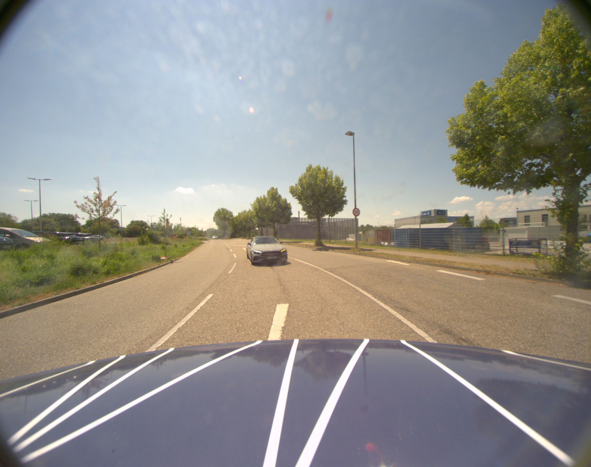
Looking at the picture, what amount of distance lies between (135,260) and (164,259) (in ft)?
4.93

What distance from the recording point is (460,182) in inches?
320

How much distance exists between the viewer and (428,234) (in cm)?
2284

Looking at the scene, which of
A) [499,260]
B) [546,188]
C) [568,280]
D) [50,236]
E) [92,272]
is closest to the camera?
[568,280]

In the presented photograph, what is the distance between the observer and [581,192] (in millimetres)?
5511

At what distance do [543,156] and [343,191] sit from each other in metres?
13.0

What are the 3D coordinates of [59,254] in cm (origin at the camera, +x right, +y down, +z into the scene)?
(-1277, 100, 1116)

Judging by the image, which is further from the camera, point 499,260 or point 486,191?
point 499,260

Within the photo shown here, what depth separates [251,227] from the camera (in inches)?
2362

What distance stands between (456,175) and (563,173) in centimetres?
272

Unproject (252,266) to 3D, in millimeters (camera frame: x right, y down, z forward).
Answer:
(-2210, 1568, 10482)

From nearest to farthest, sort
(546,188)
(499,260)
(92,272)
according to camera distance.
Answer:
1. (546,188)
2. (92,272)
3. (499,260)

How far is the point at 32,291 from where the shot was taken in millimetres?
5863

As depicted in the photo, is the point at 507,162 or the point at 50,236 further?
the point at 50,236

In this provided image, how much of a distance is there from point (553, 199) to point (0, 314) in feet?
46.3

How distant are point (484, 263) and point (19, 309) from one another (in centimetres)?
1576

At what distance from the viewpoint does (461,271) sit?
24.2 ft

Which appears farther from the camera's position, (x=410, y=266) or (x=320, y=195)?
(x=320, y=195)

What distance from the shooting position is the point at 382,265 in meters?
9.63

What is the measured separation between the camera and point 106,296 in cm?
620

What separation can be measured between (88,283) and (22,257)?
507 cm

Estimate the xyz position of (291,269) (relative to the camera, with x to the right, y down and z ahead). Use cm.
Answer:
(-22, 156, 954)

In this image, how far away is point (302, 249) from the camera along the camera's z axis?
63.4ft
